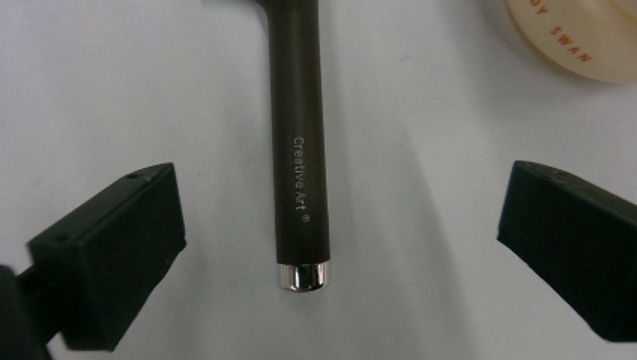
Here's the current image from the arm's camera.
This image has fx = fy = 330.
Between point 583,156 and the handle at pixel 301,173, the one more in the foreground is the handle at pixel 301,173.
Point 347,230 has a depth from the camera of 5.1 inches.
Relative to the camera, point 96,132 sits at a depth of 4.9 inches.
A string stretched from the handle at pixel 301,173 to point 630,188 would measure 5.5 inches.
Going straight from point 197,156 to point 304,308 covers 2.8 inches.
Taking depth into account, point 347,230 and point 388,225 are 0.6 inches apart.
